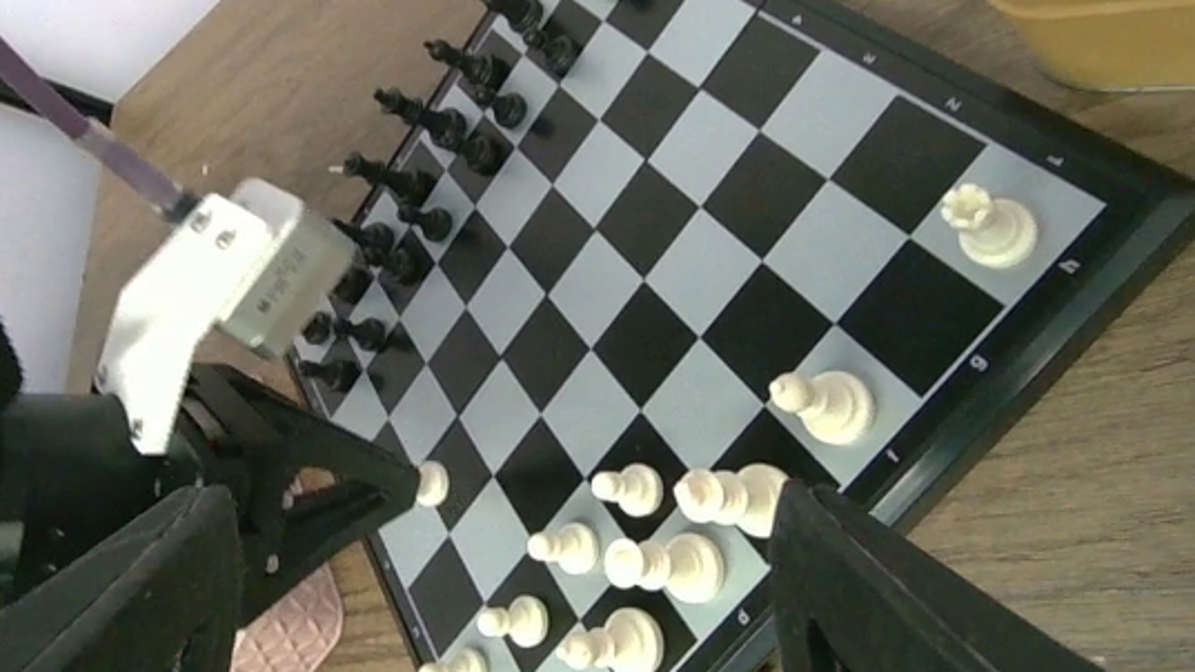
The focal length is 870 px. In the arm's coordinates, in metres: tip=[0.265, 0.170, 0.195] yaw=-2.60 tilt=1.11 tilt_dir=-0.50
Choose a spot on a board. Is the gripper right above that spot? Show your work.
Board: at (704, 219)
Where the gripper would land: (1039, 597)
Error right in the image ≈ -0.067 m
Error up in the image ≈ 0.118 m
Image right, in the arm's axes = (cos(yaw), sin(yaw)) = (cos(-2.60), sin(-2.60)) = (-0.857, -0.516)
Image up, in the arm's axes = (-sin(yaw), cos(yaw)) = (0.516, -0.857)
Move = error right × image right + error up × image up = -0.067 × (-0.857, -0.516) + 0.118 × (0.516, -0.857) = (0.118, -0.067) m
Goal = tip + move = (0.265, 0.170) + (0.118, -0.067) = (0.383, 0.103) m
Distance to move = √(0.118² + (-0.067)²) = 0.136 m
Lined up (within 0.02 m)? 0.136 ≥ 0.02, so no
